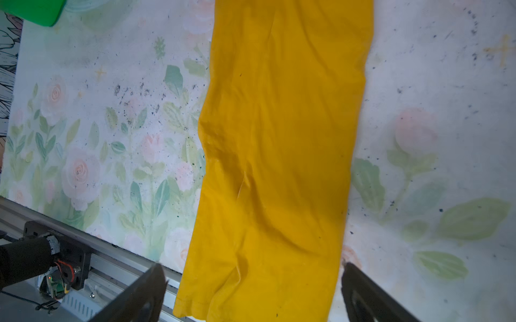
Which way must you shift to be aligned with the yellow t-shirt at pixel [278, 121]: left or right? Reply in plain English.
In this image, the yellow t-shirt at pixel [278, 121] sits on the gripper's right.

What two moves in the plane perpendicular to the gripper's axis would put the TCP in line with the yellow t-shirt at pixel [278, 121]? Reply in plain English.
To center the yellow t-shirt at pixel [278, 121] on the tool axis, the gripper moves 3.4 cm right and 3.9 cm up.

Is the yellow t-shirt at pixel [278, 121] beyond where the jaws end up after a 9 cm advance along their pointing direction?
yes

